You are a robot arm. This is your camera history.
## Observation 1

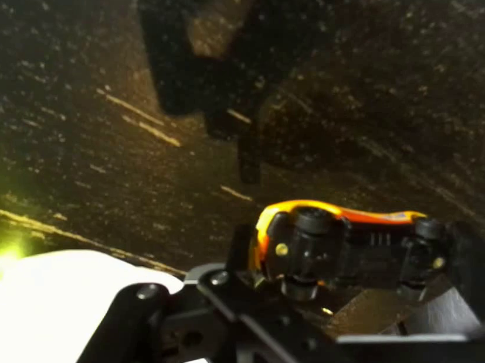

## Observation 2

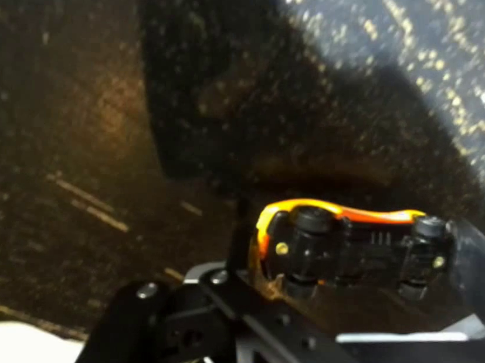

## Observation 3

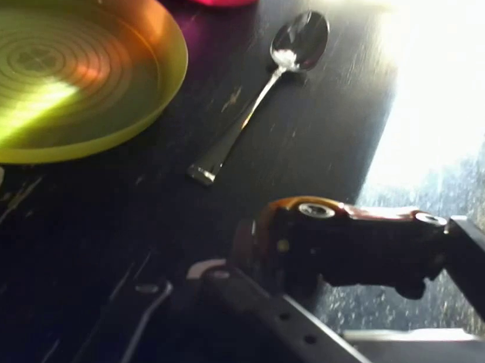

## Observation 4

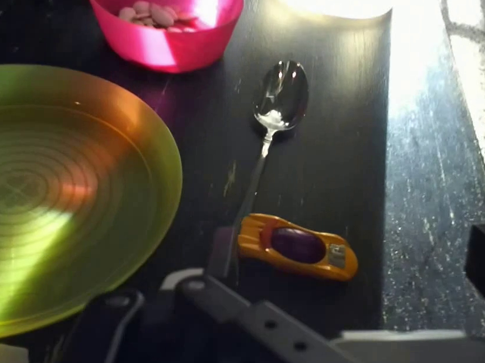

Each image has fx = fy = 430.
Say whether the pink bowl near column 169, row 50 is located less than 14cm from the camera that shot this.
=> No
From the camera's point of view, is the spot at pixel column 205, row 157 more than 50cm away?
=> No
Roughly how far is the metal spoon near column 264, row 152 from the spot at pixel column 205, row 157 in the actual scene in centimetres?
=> 4.4
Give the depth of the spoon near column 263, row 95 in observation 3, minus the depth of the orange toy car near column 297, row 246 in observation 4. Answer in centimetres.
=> 7.4
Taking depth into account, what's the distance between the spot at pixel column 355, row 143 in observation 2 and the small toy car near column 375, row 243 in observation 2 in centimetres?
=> 3.5
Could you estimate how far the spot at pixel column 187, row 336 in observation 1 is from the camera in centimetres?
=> 11.5
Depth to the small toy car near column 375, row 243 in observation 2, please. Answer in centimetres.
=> 14.0
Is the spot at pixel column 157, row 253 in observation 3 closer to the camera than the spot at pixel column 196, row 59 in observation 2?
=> No
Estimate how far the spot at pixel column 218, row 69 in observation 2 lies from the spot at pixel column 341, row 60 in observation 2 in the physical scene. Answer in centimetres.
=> 3.7
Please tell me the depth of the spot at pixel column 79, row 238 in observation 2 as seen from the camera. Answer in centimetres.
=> 16.5
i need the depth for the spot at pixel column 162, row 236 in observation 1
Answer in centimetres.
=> 20.0
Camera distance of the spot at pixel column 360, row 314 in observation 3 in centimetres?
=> 23.0
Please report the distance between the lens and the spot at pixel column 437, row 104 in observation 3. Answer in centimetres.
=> 37.1
